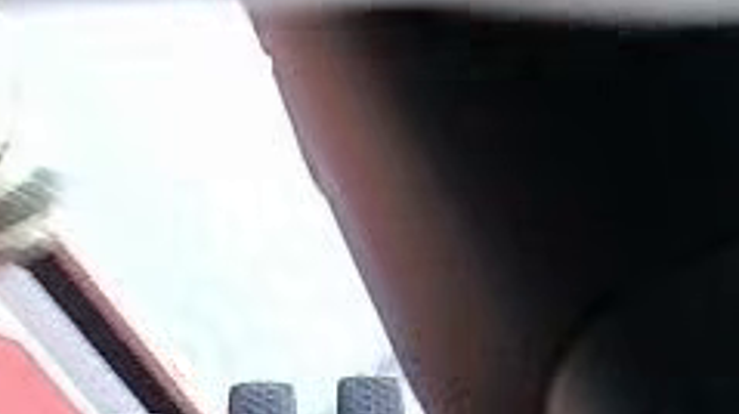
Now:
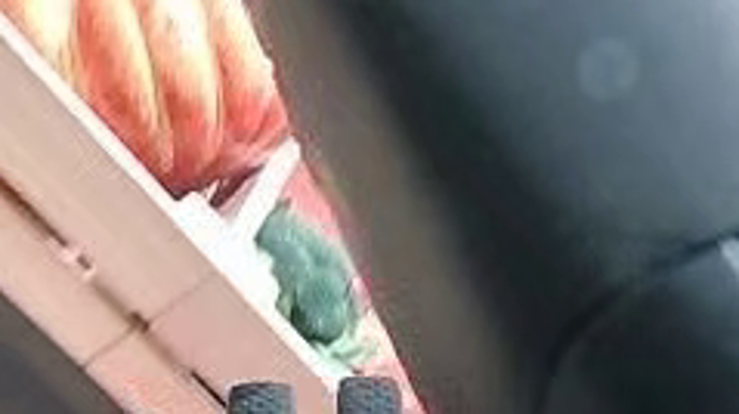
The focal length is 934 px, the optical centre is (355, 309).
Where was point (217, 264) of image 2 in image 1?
out of view
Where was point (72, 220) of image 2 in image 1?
out of view
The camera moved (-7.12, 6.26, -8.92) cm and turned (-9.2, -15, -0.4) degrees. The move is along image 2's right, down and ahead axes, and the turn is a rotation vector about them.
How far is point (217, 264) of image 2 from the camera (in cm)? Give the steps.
Same point in image 1: out of view, so can't triangulate
Estimated depth ≈ 49.9 cm
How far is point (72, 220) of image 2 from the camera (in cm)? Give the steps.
Same point in image 1: out of view, so can't triangulate
Estimated depth ≈ 49.5 cm
